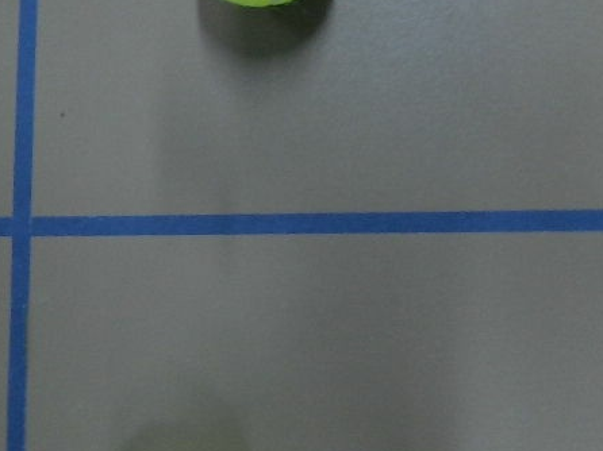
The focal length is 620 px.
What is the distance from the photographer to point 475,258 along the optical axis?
292 mm

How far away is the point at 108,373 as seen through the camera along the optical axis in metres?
0.311

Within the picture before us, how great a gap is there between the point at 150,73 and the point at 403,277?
0.161 meters

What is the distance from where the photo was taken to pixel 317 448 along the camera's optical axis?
0.978ft

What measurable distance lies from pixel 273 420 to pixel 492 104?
183 mm

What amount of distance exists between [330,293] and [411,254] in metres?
0.043

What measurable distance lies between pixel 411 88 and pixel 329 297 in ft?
0.355

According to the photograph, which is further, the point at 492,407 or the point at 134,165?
the point at 134,165

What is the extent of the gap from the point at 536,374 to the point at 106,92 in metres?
0.249

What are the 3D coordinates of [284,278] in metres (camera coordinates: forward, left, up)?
(0.302, 0.008, -0.026)

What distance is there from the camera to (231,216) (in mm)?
305

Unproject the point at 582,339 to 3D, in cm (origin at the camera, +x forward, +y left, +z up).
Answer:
(28.6, -12.8, -5.2)

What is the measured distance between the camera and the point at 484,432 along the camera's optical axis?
0.290m

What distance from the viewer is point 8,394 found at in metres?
0.316

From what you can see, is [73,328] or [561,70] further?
[73,328]

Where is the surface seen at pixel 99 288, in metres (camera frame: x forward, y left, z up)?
(0.313, 0.100, -0.031)

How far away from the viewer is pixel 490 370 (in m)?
0.290

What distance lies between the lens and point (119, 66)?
31.4cm

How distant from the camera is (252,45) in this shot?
307 millimetres
